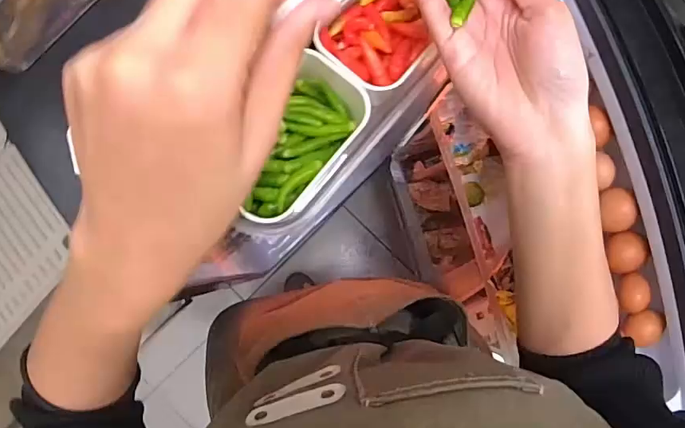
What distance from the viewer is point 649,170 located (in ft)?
1.263

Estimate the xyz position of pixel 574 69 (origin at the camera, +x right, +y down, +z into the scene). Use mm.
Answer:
(124, -73, 230)

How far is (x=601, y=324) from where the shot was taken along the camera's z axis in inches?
12.49

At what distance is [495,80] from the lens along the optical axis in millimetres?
247

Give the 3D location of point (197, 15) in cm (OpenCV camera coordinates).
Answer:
(-4.0, -5.5, 12.4)

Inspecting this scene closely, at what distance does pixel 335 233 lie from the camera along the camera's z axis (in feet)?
4.850

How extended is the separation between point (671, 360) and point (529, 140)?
34.4 cm

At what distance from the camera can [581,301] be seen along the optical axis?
0.998ft

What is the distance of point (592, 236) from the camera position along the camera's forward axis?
283 millimetres

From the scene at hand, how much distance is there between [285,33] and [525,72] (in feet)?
0.467

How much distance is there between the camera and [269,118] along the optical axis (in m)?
0.165

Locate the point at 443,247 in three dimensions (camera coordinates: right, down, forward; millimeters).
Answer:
(205, 70, 986)

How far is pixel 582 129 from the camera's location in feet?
0.790

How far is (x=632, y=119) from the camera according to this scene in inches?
15.29
